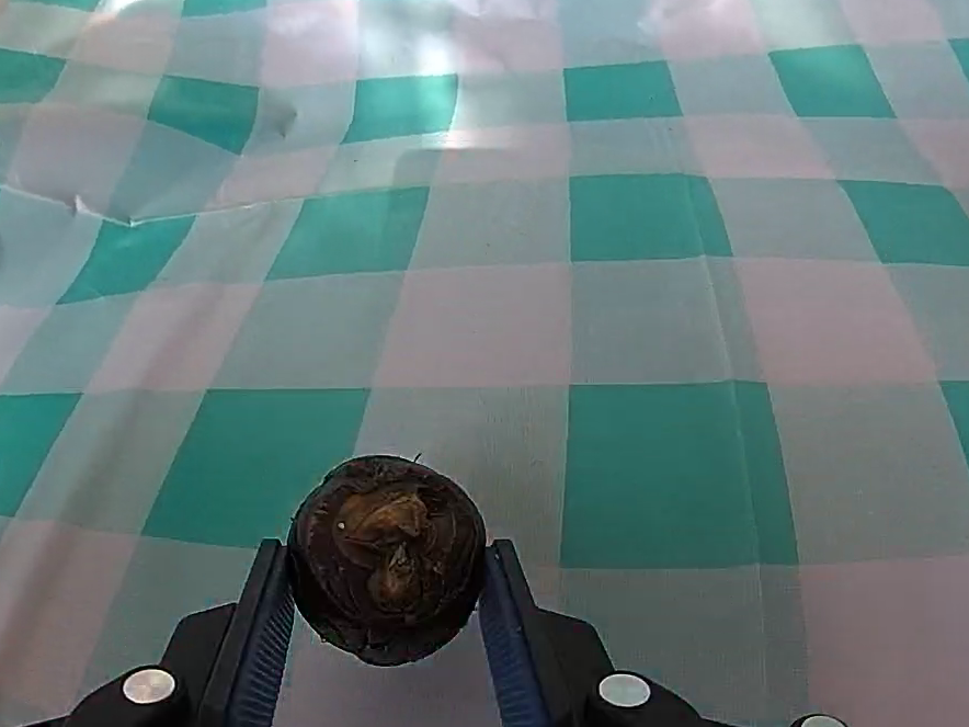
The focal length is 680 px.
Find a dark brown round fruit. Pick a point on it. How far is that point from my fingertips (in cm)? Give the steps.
Where the fingertips would meet: pixel (390, 580), depth ≈ 12.9 cm
Dark brown round fruit: pixel (389, 541), depth ≈ 10.8 cm
Ahead = object depth - fingertip depth = 10.8 - 12.9 = -2.1 cm
Right of the fingertips ≈ 0.0 cm
Down from the fingertips ≈ -1.3 cm
Distance = √(ahead² + right² + down²) = √((-2.1)² + 0.0² + (-1.3)²) = 2.5 cm
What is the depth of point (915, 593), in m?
0.11
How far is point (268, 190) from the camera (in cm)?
30.5
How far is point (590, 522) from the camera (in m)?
0.15
